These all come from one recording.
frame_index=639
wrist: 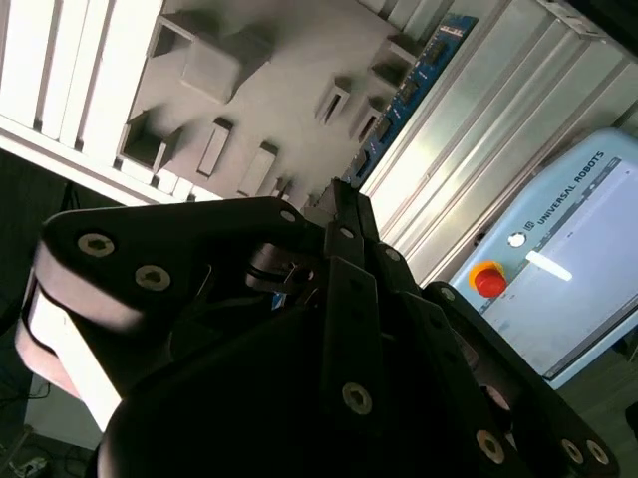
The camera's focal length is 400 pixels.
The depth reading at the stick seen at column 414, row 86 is 156 mm.
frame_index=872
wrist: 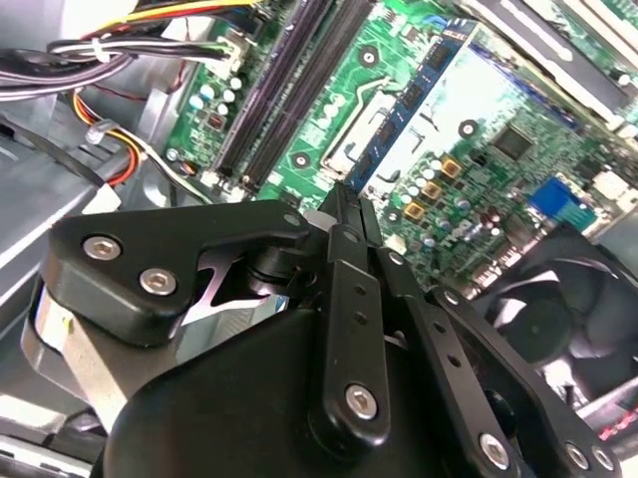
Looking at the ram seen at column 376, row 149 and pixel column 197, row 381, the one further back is the ram seen at column 376, row 149.
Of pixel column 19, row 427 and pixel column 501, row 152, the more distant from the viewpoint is pixel column 501, row 152.
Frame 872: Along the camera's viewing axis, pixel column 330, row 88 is 233 mm out.
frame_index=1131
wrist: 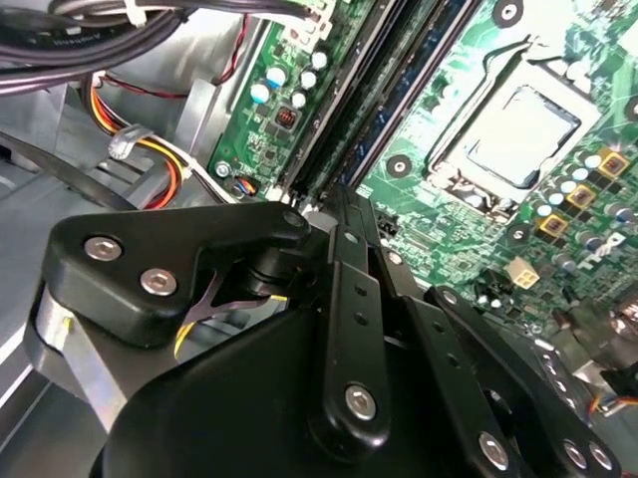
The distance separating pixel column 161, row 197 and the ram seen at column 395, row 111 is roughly 107 mm.
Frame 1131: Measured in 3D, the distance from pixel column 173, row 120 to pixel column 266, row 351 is 157 mm.
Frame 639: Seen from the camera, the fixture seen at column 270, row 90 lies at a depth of 349 mm.
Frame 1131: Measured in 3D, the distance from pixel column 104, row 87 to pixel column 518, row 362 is 206 mm.
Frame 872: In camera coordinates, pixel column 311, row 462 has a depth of 59 mm.
